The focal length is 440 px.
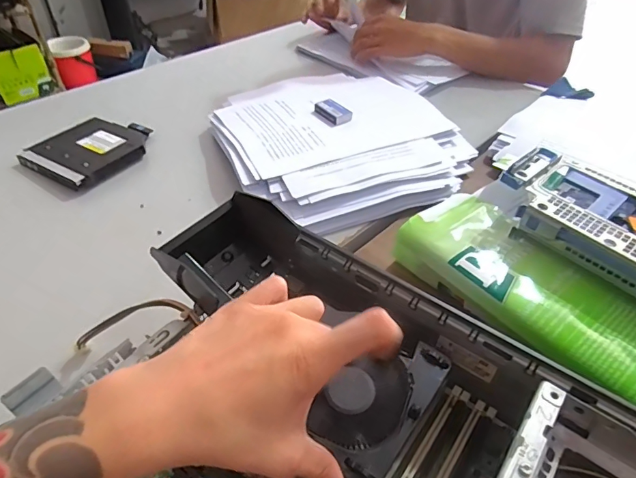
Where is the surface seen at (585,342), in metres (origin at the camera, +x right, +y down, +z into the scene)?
(0.217, 0.084, 0.357)

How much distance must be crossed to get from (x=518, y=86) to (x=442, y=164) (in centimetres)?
39.2

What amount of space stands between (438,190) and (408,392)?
1.055ft

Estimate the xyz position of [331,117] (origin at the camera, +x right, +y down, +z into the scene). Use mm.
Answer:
(19, -174, 630)

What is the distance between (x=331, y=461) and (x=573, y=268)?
0.990 ft

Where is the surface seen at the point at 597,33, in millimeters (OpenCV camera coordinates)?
(921, -676, 1447)

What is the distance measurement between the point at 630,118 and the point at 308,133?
51.5 centimetres

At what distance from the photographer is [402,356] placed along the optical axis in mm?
325

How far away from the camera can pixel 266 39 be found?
37.35 inches

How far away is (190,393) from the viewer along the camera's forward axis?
0.212 meters

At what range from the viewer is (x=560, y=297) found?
391 millimetres

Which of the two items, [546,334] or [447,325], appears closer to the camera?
[447,325]

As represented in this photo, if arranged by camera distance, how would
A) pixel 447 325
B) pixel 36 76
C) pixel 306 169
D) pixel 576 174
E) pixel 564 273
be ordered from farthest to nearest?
1. pixel 36 76
2. pixel 306 169
3. pixel 576 174
4. pixel 564 273
5. pixel 447 325

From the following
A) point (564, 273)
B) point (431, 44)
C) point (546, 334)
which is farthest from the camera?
point (431, 44)

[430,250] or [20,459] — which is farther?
[430,250]

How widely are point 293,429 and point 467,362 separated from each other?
0.568ft

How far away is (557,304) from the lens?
38.3 centimetres

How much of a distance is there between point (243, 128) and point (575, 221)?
0.422 m

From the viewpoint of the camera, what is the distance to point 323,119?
2.081ft

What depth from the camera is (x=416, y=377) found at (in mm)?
313

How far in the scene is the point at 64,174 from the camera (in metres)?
0.572

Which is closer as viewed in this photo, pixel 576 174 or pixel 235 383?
pixel 235 383

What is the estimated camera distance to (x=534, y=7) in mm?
844
